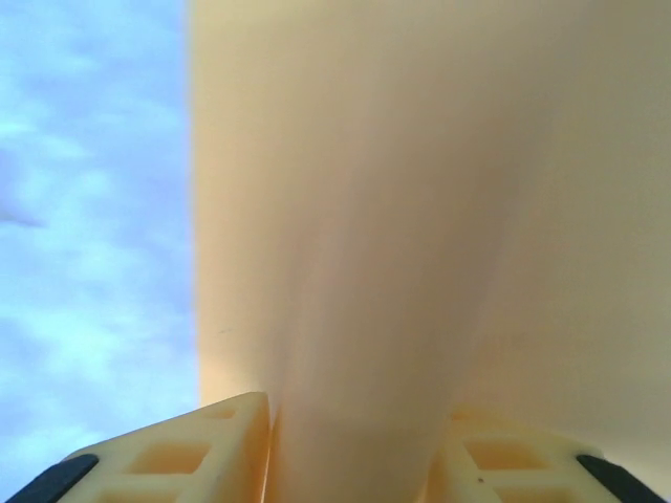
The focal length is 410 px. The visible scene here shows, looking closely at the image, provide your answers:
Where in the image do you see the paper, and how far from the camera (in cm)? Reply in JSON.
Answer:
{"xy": [398, 210], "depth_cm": 9.1}

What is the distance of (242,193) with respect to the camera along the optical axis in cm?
10.1

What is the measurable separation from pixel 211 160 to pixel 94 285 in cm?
5.8

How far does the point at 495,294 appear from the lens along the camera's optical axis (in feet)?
0.293

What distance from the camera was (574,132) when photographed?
0.257 feet

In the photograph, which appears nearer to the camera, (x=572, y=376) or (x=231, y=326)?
(x=572, y=376)

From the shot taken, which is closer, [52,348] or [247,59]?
[247,59]

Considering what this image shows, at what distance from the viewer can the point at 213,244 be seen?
0.350 ft

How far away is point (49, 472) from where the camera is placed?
60mm

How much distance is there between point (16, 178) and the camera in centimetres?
12.3

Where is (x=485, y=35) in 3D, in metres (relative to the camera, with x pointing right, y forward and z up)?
(0.029, 0.079, 0.042)

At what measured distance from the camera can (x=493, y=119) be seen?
3.21 inches

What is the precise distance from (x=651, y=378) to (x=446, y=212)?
55 mm

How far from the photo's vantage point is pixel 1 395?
152mm

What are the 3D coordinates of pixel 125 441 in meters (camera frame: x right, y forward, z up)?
(-0.035, 0.068, -0.031)

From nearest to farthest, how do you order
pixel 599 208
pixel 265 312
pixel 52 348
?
pixel 599 208
pixel 265 312
pixel 52 348

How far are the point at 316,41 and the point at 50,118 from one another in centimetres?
8.0
